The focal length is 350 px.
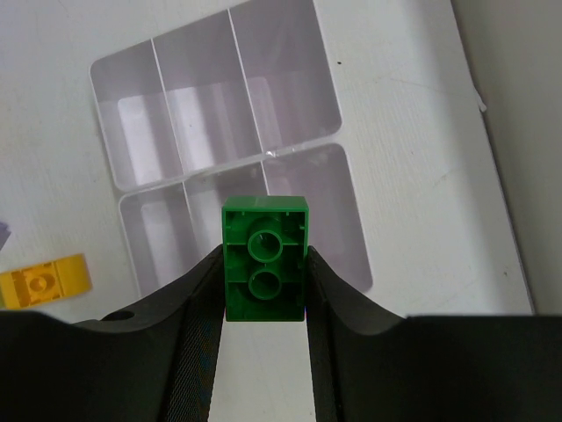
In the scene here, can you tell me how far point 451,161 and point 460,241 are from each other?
0.088 m

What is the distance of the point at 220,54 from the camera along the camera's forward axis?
0.263m

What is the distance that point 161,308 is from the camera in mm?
82

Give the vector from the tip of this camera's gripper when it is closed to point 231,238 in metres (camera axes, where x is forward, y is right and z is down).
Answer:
(-0.021, -0.012, -0.008)

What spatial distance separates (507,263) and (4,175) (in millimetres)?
504

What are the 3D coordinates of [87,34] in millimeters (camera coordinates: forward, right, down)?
(297, -169, -158)

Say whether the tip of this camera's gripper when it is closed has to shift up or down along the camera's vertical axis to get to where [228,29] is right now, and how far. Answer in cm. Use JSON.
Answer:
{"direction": "up", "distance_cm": 14.3}

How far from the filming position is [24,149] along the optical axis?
11.25 inches

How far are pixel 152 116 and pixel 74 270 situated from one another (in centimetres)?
14.6

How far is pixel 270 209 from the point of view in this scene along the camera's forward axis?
0.124 metres

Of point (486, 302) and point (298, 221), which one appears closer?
point (298, 221)

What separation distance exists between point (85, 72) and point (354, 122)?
9.94 inches

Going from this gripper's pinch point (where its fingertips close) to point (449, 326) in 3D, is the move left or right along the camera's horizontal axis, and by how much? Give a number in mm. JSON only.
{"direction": "right", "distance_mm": 23}

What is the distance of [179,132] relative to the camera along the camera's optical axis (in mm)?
310

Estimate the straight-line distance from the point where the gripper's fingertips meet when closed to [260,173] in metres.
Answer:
0.083

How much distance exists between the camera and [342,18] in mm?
349

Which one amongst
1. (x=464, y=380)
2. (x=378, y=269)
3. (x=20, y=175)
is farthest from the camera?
(x=378, y=269)

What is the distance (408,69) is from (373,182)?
128mm

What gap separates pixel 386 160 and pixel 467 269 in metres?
0.151

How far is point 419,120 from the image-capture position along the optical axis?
1.199 feet

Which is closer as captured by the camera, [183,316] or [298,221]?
[183,316]

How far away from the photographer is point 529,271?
396 mm

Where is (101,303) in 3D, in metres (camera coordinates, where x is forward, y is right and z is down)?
(0.297, -0.157, 0.076)

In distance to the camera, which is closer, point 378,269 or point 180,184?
point 180,184

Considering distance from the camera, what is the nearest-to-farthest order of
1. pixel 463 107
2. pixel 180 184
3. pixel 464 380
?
pixel 464 380 → pixel 180 184 → pixel 463 107

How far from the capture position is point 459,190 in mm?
374

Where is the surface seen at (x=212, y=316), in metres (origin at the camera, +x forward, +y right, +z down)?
(0.111, -0.022, 0.032)
